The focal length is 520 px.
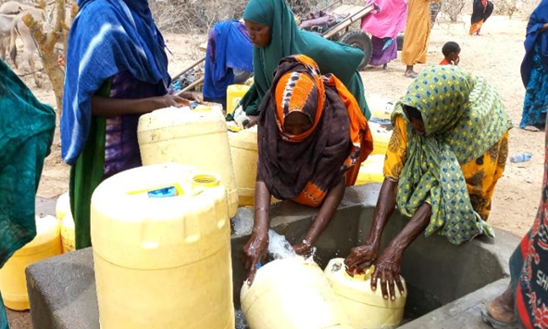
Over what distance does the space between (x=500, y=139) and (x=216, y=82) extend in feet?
13.2

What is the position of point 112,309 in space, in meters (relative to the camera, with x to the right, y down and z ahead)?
(-0.45, 0.41, 1.44)

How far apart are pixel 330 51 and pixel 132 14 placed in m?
1.58

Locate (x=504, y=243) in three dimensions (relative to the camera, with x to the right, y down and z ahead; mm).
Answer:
(1021, 349, 2312)

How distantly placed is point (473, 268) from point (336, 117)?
983mm

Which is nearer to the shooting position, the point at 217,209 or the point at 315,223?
the point at 217,209

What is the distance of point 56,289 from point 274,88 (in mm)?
1424

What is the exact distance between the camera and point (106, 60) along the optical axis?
2.18m

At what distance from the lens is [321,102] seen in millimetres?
2645

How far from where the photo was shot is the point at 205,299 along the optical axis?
1.45 meters

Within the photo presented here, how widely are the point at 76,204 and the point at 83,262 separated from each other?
0.50 m

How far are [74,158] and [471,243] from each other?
1847 millimetres

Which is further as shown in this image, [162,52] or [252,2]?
[252,2]

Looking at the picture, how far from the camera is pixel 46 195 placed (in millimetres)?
4981

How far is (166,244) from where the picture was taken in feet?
4.39

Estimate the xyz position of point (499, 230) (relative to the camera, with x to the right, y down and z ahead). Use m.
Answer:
(1.06, 0.31, 2.45)

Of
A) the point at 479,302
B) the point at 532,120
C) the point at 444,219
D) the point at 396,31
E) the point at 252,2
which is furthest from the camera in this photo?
the point at 396,31

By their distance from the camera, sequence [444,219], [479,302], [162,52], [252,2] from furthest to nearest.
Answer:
[252,2], [162,52], [444,219], [479,302]

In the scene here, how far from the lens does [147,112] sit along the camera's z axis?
237cm

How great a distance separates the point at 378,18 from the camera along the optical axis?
39.2 ft

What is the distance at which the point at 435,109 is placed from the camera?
7.04 ft

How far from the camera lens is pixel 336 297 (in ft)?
7.25

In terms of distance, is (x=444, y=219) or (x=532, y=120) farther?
(x=532, y=120)
